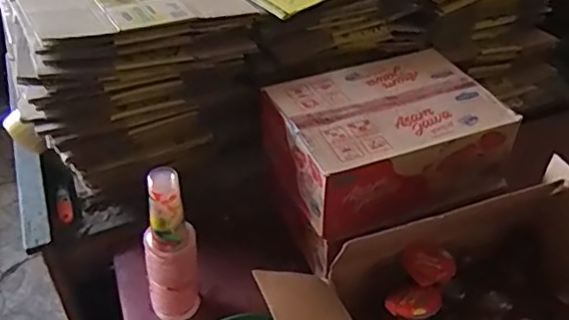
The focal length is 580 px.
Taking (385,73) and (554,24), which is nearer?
(385,73)

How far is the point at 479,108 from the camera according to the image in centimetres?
89.3

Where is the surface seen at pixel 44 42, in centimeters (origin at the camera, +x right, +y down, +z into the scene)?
(-35.6, -17.5, 85.8)

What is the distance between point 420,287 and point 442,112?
0.894 ft

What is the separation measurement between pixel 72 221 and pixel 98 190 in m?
0.07

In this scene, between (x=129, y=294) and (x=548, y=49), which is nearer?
(x=129, y=294)

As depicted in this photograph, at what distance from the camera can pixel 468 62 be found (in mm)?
1298

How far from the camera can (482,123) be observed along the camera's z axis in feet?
2.85

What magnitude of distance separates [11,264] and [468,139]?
63.10 inches

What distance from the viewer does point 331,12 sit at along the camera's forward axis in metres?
1.08

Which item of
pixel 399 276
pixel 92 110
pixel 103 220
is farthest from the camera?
pixel 103 220

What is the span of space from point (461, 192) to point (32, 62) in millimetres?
692

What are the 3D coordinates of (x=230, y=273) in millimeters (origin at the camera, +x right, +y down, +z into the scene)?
(-97, 204, 1036)

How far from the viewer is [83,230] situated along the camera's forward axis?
1010 mm

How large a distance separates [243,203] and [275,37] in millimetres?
315

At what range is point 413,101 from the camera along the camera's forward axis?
0.91 m

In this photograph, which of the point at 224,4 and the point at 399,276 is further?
the point at 224,4

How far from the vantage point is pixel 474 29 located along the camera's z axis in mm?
1275

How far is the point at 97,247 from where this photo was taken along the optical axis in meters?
1.02

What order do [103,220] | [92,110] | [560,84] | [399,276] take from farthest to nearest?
[560,84], [103,220], [92,110], [399,276]

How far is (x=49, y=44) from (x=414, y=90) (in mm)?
568

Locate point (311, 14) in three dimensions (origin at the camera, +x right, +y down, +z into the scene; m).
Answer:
(0.049, -0.261, 1.040)

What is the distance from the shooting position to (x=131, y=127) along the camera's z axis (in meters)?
1.00
